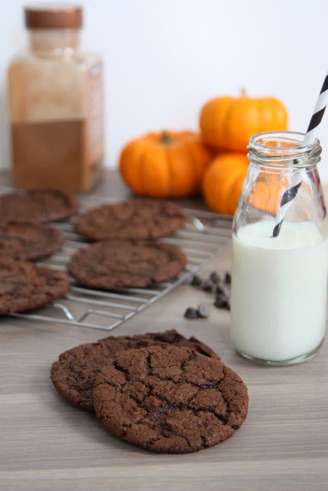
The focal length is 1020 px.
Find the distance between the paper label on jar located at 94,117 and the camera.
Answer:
Around 85 centimetres.
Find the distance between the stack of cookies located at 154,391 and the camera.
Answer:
Around 55 centimetres.
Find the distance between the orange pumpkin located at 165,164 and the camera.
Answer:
Around 82 centimetres.
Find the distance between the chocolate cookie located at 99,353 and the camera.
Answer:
Around 59 centimetres.
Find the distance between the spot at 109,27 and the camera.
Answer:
Around 89 centimetres.
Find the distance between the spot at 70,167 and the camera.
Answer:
Around 84 centimetres.
